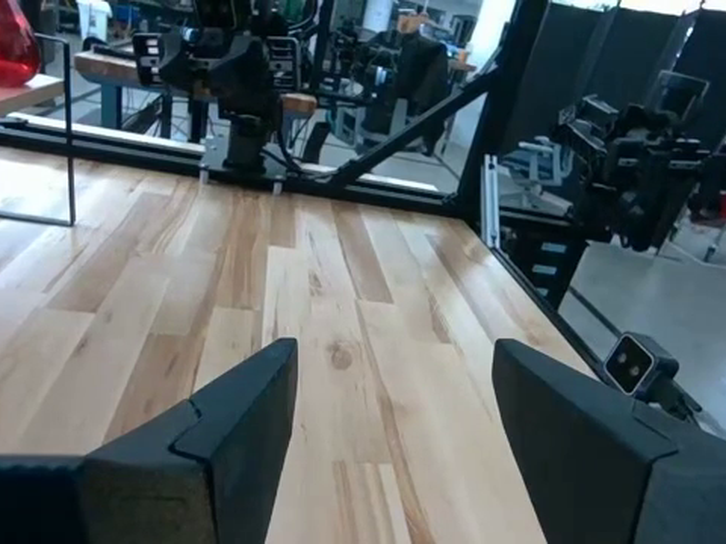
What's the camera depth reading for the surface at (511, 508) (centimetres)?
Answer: Approximately 30.4cm.
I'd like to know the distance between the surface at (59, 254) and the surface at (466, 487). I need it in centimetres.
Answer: Approximately 41.0cm.
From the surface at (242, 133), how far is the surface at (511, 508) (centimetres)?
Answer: Approximately 60.0cm.
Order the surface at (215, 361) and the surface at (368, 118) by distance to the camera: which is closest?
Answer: The surface at (215, 361).
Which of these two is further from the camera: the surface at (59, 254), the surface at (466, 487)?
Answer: The surface at (59, 254).
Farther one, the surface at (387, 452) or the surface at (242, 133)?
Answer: The surface at (242, 133).
